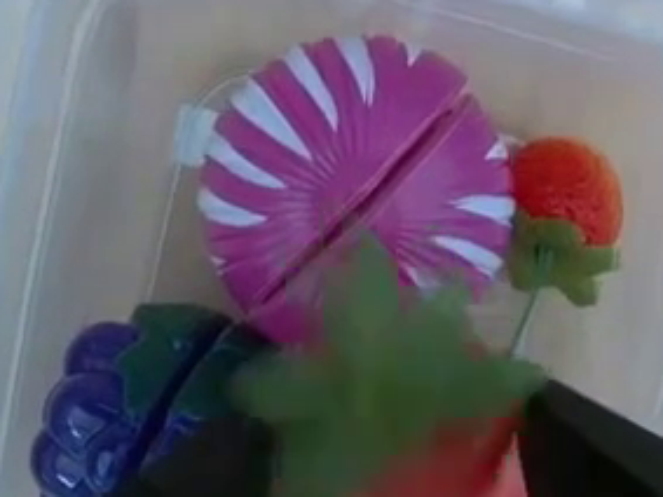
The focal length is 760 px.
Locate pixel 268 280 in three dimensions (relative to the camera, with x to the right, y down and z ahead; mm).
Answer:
(-10, 5, 122)

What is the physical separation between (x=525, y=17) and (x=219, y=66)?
0.206 feet

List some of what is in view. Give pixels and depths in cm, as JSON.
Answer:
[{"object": "small red berry", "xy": [570, 195], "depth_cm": 13.7}, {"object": "pink striped ball", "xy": [347, 160], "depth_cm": 11.9}]

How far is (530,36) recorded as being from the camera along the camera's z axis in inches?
6.09

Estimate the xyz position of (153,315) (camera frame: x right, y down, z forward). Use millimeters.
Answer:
(-31, 12, 133)

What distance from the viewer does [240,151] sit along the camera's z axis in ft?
0.400

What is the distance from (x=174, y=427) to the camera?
11.8 cm

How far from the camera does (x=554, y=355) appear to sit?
0.164 metres

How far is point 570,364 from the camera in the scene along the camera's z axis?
164 mm

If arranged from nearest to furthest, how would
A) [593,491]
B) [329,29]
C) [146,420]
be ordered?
[593,491] < [146,420] < [329,29]

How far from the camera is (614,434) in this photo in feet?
0.271

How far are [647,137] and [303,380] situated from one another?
101mm

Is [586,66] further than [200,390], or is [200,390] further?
[586,66]

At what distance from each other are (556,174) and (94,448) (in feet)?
0.307

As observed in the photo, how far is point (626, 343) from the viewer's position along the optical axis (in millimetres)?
164

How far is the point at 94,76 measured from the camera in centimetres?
15.5

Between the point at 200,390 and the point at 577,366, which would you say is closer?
the point at 200,390

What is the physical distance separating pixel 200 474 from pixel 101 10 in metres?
0.111
